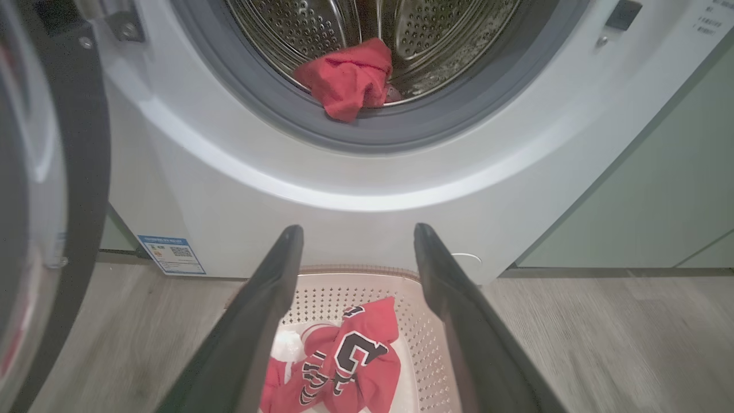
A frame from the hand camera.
Measured from the camera, the surface at <424, 377> is forty-three centimetres away.
In this photo, of the surface at <379, 260> and the surface at <139, 205>, the more distant one is the surface at <379, 260>.
A straight line from the surface at <220, 287> to the surface at <379, 260> would be thirty-one centimetres long.
From the viewpoint of this photo, the surface at <596, 306> is sixty-three centimetres away.
In the depth comparison of the surface at <220, 287> and the surface at <219, 116>, the closer one is the surface at <219, 116>.
The estimated depth of the surface at <410, 117> from the camera is thirty-three centimetres.
In the real scene, the surface at <424, 377> and the surface at <139, 205> are separated by forty-seven centimetres, point to point.
